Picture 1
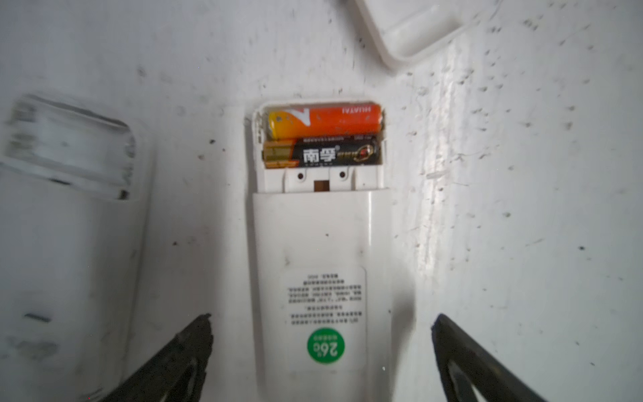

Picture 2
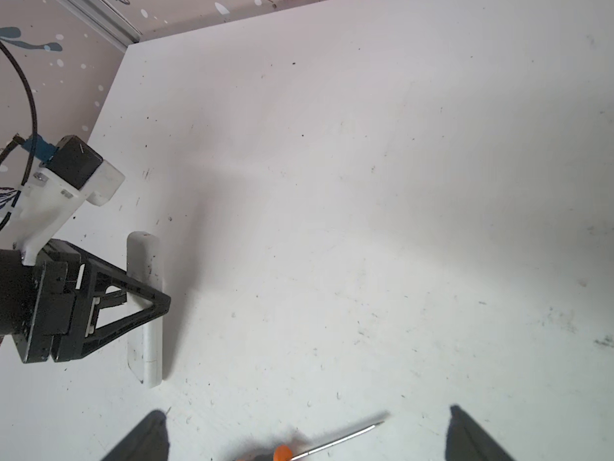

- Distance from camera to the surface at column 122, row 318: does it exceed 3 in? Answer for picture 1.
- yes
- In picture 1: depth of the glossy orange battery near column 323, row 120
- Somewhere near 3.3 in.
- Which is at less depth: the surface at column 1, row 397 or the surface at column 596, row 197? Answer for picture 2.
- The surface at column 596, row 197 sits closer.
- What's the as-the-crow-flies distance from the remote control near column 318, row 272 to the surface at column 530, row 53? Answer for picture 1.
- Estimated: 4.6 in.
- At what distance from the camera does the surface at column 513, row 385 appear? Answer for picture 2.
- Depth: 7.1 in.
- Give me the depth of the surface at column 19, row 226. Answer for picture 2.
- Around 9.9 in.
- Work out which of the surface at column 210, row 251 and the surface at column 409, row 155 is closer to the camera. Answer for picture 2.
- Closer: the surface at column 409, row 155
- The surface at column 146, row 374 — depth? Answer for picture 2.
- I'd say 11.9 in.
